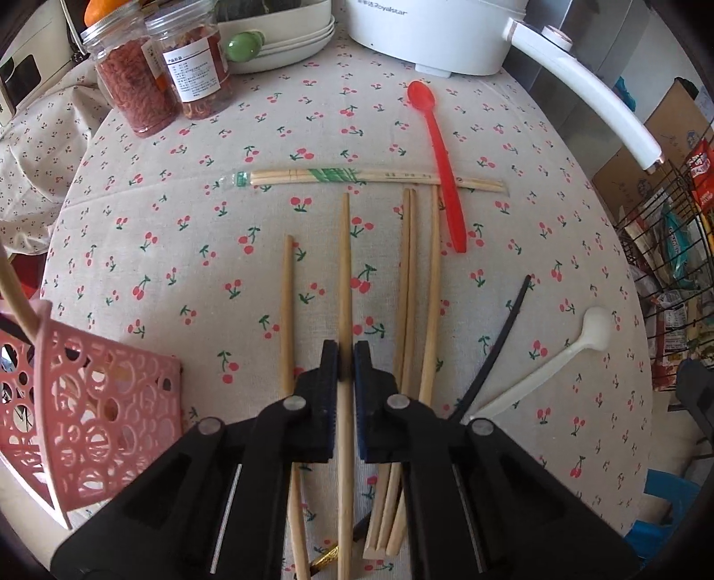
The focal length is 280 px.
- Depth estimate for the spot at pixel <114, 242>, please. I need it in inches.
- 6.2 inches
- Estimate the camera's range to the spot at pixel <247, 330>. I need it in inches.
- 5.6 inches
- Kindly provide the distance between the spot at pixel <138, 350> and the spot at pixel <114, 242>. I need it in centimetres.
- 12.2 centimetres
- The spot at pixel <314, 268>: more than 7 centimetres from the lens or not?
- yes
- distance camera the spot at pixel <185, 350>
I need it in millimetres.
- 137 millimetres
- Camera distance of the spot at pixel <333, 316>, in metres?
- 0.147 metres
